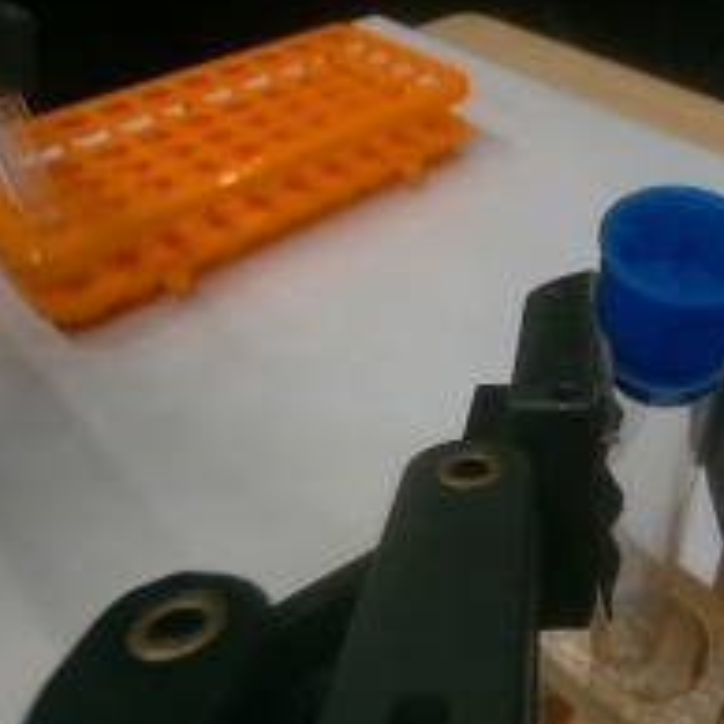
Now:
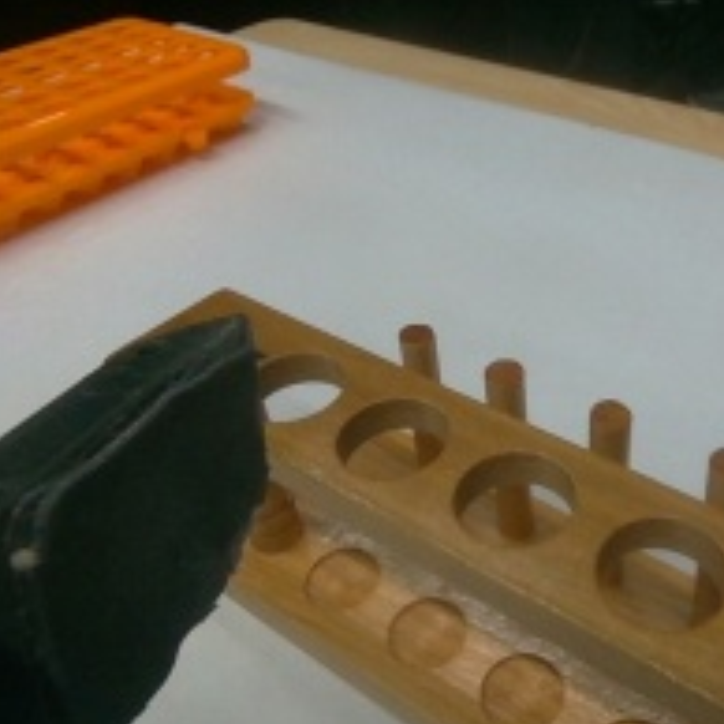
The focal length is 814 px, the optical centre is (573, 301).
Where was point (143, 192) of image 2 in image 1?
[358, 222]
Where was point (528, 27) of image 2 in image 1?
[685, 12]
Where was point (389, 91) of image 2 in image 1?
[598, 124]
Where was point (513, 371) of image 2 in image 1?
out of view
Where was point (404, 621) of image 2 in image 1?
out of view
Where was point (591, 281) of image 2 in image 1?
out of view
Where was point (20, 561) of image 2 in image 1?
on the gripper
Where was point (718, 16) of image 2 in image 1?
out of view
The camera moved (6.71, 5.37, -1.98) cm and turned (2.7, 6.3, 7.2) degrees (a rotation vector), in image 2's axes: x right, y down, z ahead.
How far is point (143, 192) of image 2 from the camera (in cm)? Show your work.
Match in image 1: (358, 222)
Lens distortion: small
Without the rotation = (358, 222) rotated by (-2.7, -6.3, -7.2) degrees = (254, 293)
Disparity in x = 254 - 143 = 111 px
Pixels from centre = 254 - 573 = -319 px
Depth = (focal length * move right - pixels from centre * move ahead) / disparity = (814 * 6.71 - (-319) * (-1.98)) / 111 = (5461.94 - 631.62) / 111 = 4830.32 / 111 = 43.5 cm
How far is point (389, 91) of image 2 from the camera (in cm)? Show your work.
Match in image 1: (598, 124)
Lens distortion: small
Without the rotation = (598, 124) rotated by (-2.7, -6.3, -7.2) degrees = (489, 167)
Disparity in x = 489 - 389 = 100 px
Pixels from centre = 489 - 573 = -84 px
Depth = (focal length * move right - pixels from centre * move ahead) / disparity = (814 * 6.71 - (-84) * (-1.98)) / 100 = (5461.94 - 166.32) / 100 = 5295.62 / 100 = 53.0 cm
